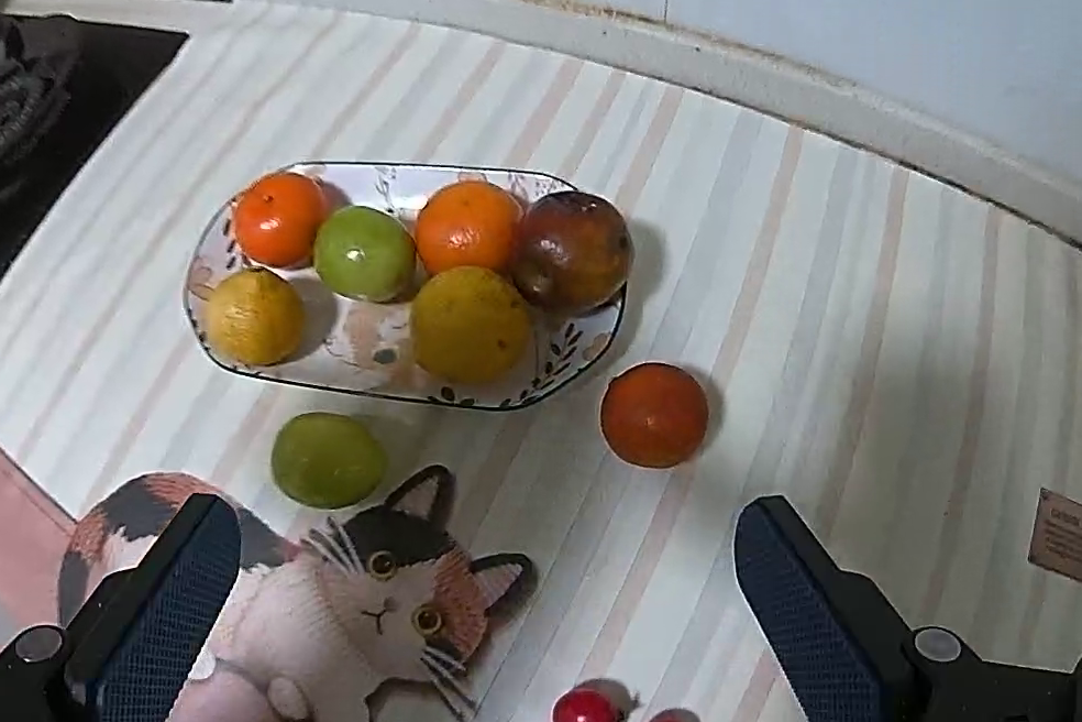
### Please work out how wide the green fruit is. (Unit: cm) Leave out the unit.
6.2

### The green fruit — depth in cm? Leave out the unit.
33.1

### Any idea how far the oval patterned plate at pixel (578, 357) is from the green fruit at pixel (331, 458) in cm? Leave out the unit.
14.0

